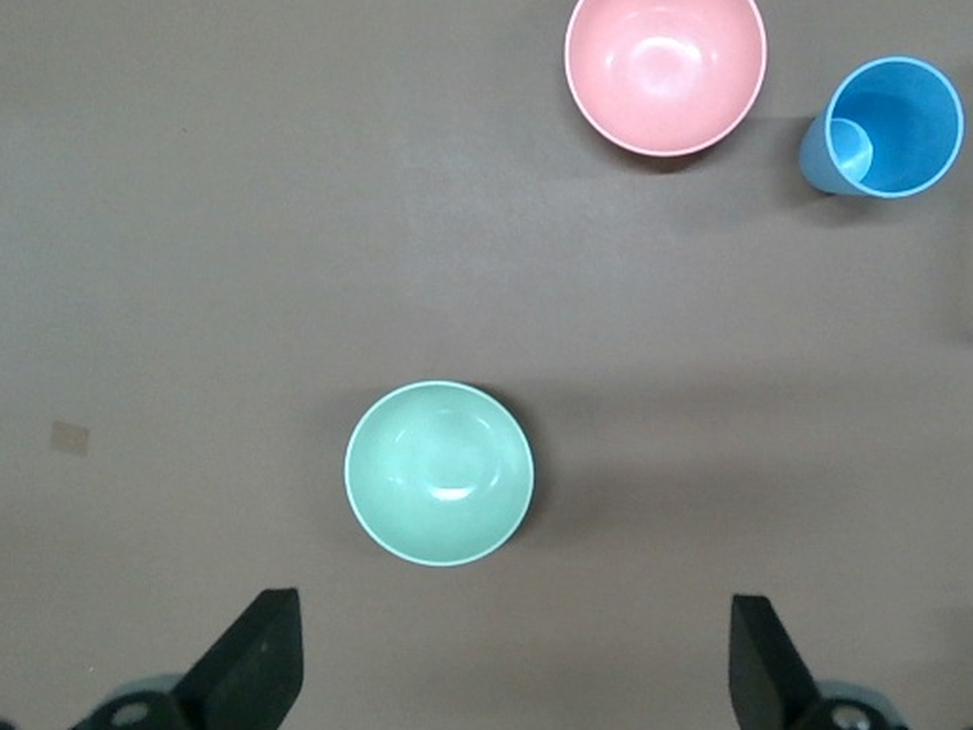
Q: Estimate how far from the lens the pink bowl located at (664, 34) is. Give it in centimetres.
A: Around 52.3 cm
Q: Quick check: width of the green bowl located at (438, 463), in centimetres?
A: Around 13.7 cm
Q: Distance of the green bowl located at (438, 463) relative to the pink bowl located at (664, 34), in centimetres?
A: Around 36.3 cm
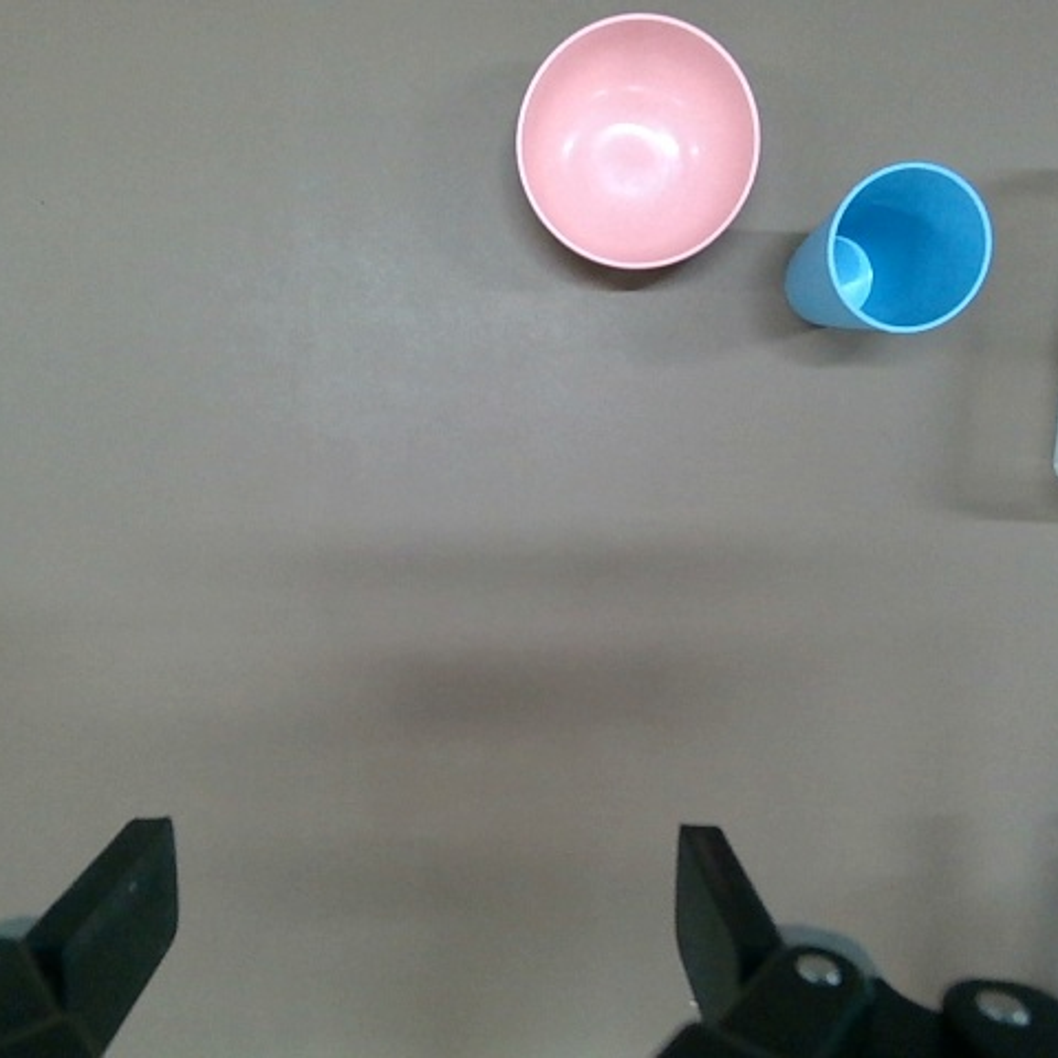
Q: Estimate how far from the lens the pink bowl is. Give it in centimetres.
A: Around 50.4 cm
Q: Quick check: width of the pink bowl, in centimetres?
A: Around 13.3 cm
